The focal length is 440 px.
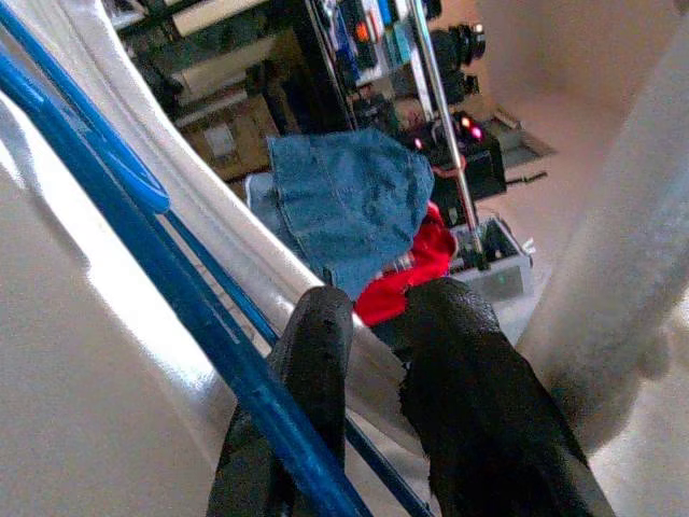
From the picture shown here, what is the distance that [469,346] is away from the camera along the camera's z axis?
68 mm

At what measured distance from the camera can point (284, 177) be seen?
3.047ft

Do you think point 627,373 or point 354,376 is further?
point 354,376

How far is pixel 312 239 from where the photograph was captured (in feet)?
2.84

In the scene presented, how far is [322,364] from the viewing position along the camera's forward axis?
6.9 cm

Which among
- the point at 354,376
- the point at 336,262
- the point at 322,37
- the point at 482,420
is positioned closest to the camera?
the point at 482,420

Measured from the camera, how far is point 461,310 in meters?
0.07

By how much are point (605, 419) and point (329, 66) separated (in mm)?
1273

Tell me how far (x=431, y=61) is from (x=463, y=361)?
2.947ft

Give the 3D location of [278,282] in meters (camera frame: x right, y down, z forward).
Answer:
(-0.019, 0.008, 0.122)

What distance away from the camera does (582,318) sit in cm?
6.7

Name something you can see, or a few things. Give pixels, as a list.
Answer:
- blue hanger (163, 270)

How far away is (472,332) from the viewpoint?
0.07m

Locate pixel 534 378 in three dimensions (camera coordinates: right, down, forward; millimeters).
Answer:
(28, 18, 65)

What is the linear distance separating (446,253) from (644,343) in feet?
2.89

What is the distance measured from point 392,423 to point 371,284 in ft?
2.56

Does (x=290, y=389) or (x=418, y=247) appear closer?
(x=290, y=389)

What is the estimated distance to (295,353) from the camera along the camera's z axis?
0.228 feet
